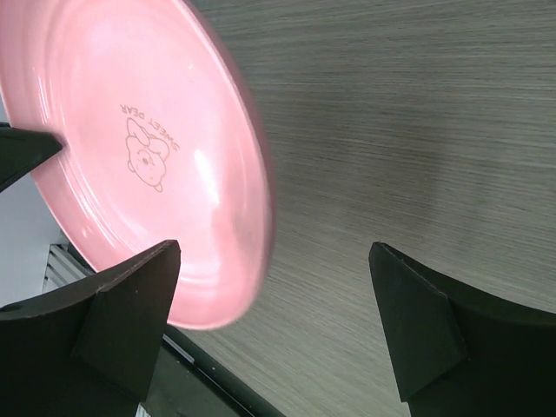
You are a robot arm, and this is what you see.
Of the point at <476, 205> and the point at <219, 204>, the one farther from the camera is the point at <476, 205>.
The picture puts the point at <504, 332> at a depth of 6.1 cm.
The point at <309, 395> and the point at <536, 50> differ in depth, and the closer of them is the point at <536, 50>.
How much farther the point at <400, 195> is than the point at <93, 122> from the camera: 7.7 cm.
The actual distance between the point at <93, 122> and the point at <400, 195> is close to 23.2 cm.
